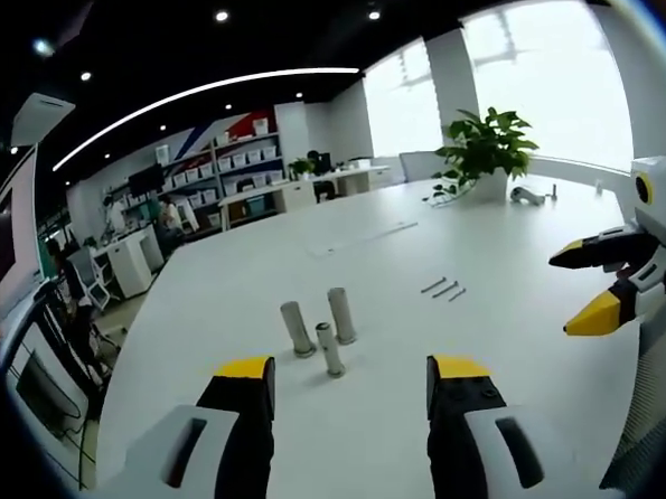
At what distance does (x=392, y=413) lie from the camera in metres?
0.16

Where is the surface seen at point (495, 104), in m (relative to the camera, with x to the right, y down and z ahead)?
(1.761, -1.631, 1.789)

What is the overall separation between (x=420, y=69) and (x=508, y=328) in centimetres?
381.5

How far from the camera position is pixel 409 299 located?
311 millimetres

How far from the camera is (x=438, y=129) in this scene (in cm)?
278.8

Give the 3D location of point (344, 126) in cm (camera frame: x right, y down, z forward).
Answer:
(23.6, -290.1, 507.1)

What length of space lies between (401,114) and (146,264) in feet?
14.87

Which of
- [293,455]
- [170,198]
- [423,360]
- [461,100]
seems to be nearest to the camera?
[293,455]

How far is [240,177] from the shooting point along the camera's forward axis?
4.66m

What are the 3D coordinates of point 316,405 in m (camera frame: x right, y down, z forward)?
(-0.017, 0.142, 0.181)

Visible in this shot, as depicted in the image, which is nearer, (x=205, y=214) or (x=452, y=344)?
(x=452, y=344)

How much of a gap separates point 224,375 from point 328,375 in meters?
0.16

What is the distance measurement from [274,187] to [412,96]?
2524 mm

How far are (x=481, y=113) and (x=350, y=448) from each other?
3014 mm

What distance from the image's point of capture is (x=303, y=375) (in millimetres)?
218

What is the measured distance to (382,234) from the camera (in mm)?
576

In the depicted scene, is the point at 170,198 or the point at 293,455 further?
the point at 170,198

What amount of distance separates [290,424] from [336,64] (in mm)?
5327

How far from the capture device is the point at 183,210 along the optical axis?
385.2 centimetres

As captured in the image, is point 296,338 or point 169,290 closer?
point 296,338

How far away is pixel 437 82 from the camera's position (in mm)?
2303

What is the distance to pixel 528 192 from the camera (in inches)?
24.78

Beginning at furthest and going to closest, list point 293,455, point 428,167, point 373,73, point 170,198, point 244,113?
point 244,113
point 170,198
point 373,73
point 428,167
point 293,455
